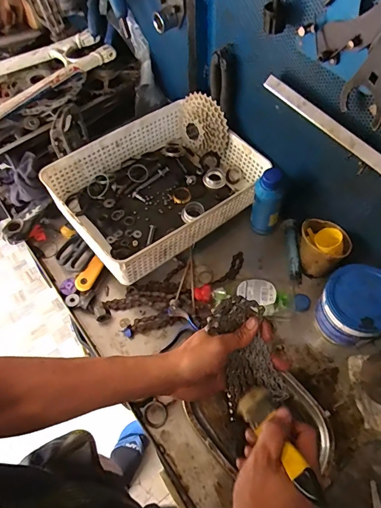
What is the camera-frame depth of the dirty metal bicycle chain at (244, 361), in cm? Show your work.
Opposite edges: (243, 297), (276, 404)
True size across the line of sight ≈ 13.9 cm
Size in pixels = √((276 − 243)² + (404 − 297)²) = 112 px
Focal length ≈ 370 px
Depth = focal length × true size / size in pixels = 370 × 13.9 / 112 = 45.9 cm
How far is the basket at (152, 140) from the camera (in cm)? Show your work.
Opposite edges: (77, 232), (232, 130)
True size across the line of sight ≈ 33.3 cm
Size in pixels = √((232 − 77)² + (232 − 130)²) = 186 px
Depth = focal length × true size / size in pixels = 370 × 33.3 / 186 = 66.2 cm
